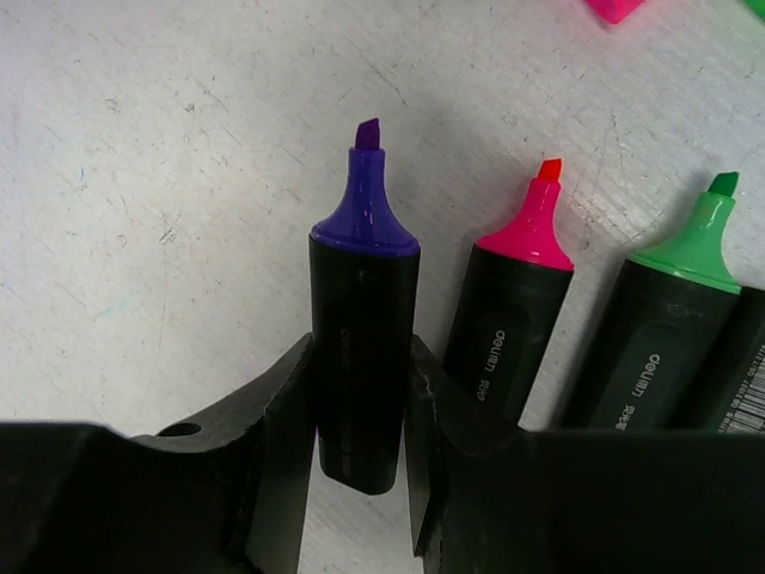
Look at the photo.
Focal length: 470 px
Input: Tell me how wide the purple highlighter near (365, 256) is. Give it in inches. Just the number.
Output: 1.0
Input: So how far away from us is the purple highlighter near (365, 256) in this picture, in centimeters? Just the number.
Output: 10.5
